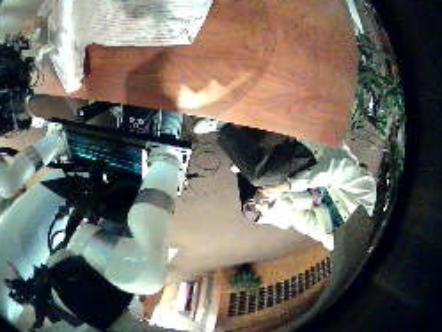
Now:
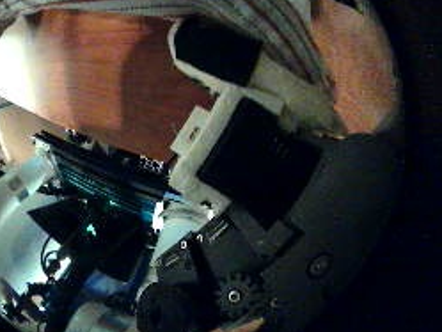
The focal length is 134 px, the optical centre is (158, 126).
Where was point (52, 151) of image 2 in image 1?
[63, 129]
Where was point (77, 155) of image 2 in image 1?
[83, 127]
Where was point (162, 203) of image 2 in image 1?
[146, 151]
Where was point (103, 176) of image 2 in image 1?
[103, 138]
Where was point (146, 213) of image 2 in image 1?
[136, 166]
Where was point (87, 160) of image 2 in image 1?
[92, 129]
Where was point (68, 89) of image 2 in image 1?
[85, 74]
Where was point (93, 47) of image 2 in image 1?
[100, 50]
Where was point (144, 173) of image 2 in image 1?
[132, 132]
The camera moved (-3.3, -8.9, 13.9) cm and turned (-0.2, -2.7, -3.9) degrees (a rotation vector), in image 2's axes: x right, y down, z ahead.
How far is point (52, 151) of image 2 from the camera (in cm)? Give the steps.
Match in image 1: (63, 129)
Lens distortion: too large to triangulate
Estimated depth ≈ 32.7 cm
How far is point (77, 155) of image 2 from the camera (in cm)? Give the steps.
Match in image 1: (83, 127)
Lens distortion: too large to triangulate
Estimated depth ≈ 30.9 cm
